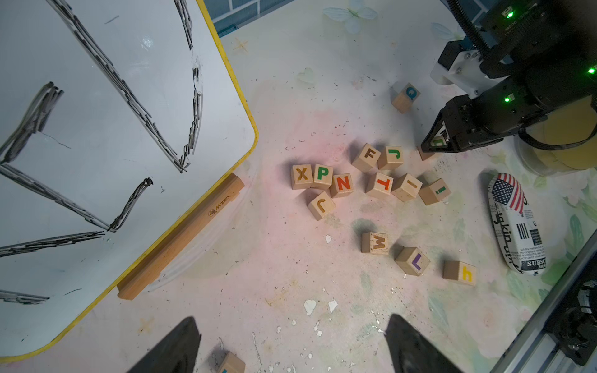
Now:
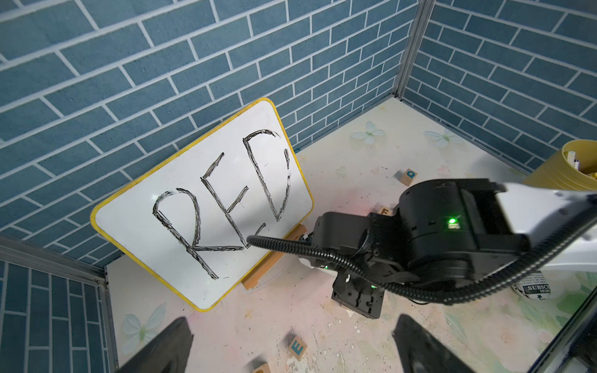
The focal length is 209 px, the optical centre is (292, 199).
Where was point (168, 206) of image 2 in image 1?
out of view
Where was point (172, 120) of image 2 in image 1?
out of view
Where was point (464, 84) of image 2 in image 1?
out of view
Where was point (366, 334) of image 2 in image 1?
[330, 335]
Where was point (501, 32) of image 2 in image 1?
out of view
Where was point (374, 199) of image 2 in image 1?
[354, 130]
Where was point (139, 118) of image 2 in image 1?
out of view
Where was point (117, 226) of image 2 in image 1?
out of view
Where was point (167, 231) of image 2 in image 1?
out of view
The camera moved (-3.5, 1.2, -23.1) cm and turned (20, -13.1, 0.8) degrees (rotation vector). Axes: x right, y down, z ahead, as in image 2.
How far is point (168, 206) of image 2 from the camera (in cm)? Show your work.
Match in image 1: out of view, so can't triangulate
Estimated depth ≈ 34.7 cm
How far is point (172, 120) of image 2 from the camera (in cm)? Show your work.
Match in image 1: out of view, so can't triangulate
Estimated depth ≈ 44.9 cm
